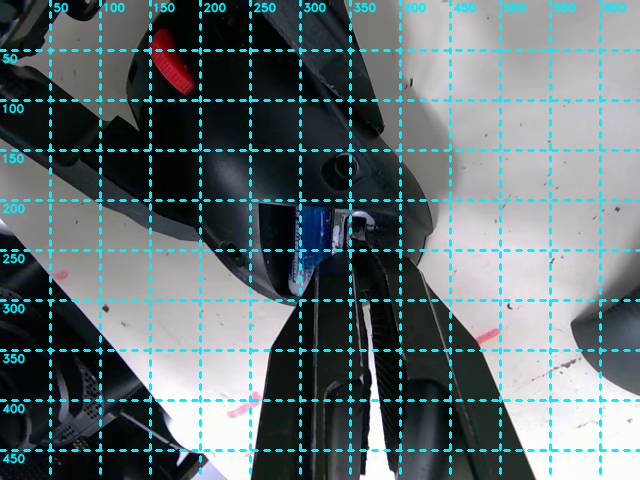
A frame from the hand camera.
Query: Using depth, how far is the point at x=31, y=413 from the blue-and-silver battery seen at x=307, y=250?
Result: It's about 0.267 m.
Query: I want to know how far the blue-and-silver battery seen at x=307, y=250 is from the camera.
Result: About 0.112 m from the camera.
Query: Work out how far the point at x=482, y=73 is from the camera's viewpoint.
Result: Close to 0.105 m.
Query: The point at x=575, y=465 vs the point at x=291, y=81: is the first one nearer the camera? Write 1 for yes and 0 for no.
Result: 0
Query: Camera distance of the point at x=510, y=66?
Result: Estimated at 0.102 m.
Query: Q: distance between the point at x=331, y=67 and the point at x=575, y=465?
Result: About 0.154 m, straight-line.
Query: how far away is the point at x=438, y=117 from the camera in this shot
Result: 0.111 m.
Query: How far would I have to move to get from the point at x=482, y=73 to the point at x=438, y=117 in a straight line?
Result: Around 0.016 m, point to point.
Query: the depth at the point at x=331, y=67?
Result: Roughly 0.089 m from the viewpoint.
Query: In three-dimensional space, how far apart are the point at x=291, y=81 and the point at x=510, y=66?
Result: The distance is about 0.058 m.
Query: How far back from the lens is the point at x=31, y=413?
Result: About 0.262 m from the camera.
